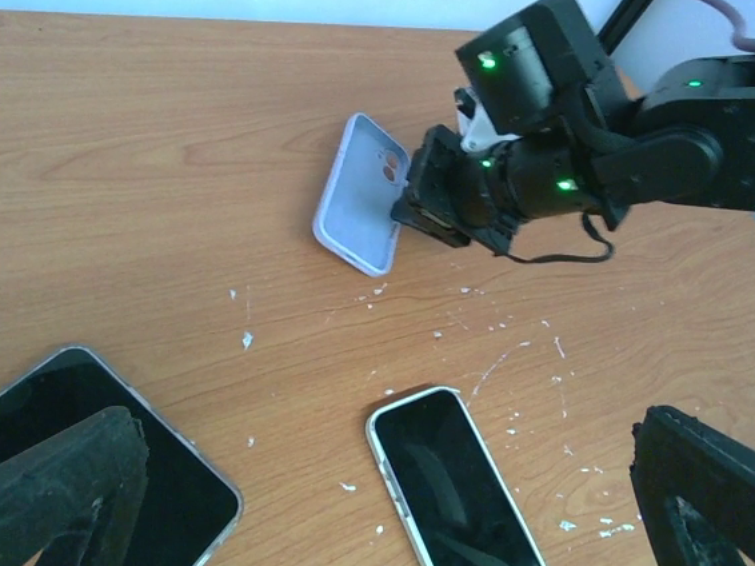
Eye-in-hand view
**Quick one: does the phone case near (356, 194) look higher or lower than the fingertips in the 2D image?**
higher

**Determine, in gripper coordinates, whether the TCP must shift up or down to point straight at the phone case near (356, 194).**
down

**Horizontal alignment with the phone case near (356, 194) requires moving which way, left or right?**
left

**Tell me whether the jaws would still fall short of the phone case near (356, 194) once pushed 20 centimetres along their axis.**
yep

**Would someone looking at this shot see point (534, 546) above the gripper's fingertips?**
nope

